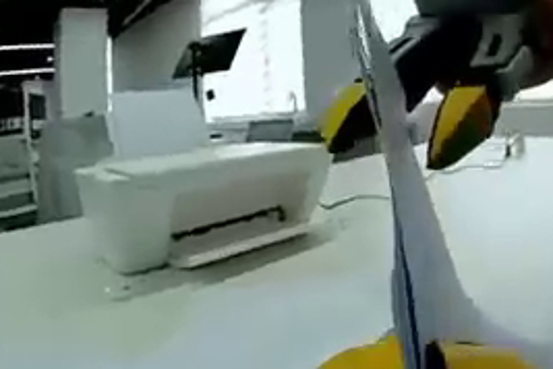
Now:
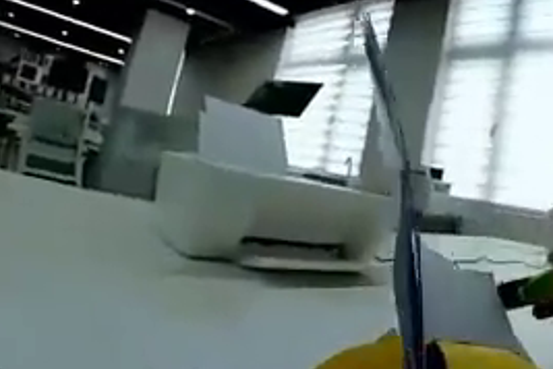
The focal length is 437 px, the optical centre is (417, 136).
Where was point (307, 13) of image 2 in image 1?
out of view
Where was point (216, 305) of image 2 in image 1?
[153, 331]
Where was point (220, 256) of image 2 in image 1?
[156, 264]
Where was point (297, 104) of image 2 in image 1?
[225, 57]
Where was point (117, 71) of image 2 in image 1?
[50, 80]
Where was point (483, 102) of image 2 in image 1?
[408, 5]
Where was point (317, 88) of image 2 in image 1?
[242, 33]
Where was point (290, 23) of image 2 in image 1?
out of view
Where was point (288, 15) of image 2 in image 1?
out of view
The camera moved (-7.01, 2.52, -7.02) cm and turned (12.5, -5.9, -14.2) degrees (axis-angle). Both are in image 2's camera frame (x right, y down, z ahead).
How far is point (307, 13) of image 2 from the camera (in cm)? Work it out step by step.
In image 1: out of view, so can't triangulate
Depth ≈ 465.9 cm
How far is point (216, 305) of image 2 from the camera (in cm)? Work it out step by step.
In image 1: (153, 331)
Lens distortion: too large to triangulate
Depth ≈ 41.3 cm
